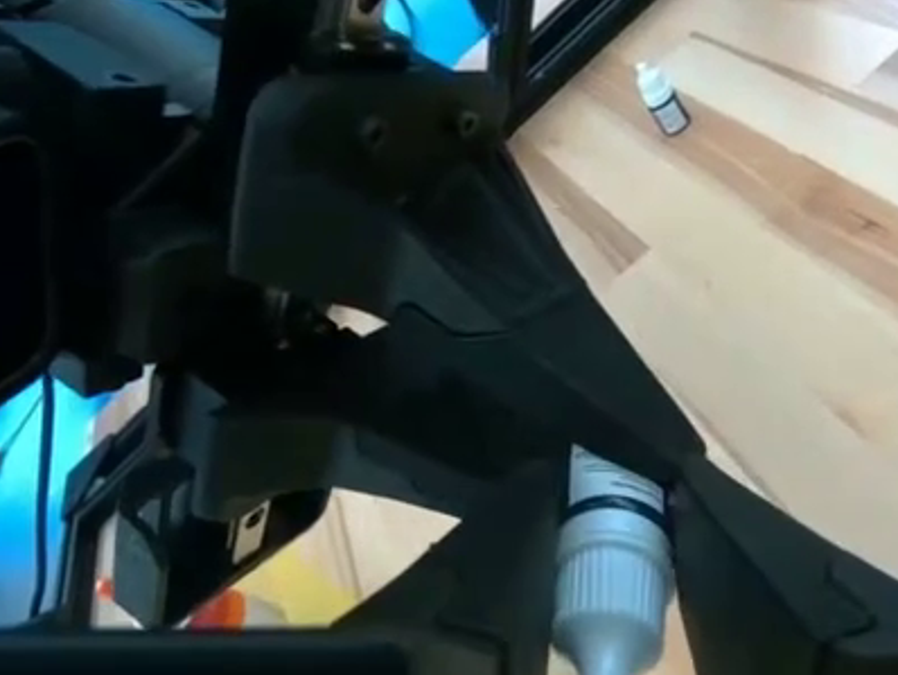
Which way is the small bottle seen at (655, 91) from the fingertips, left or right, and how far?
About 5.1 cm to the right, I think.

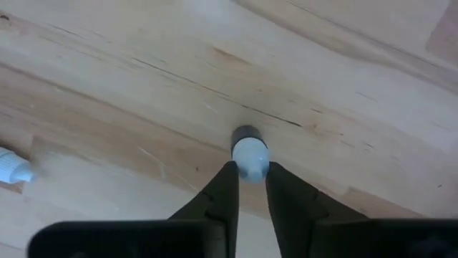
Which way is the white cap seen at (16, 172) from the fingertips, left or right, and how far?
About 13.2 cm to the left, I think.

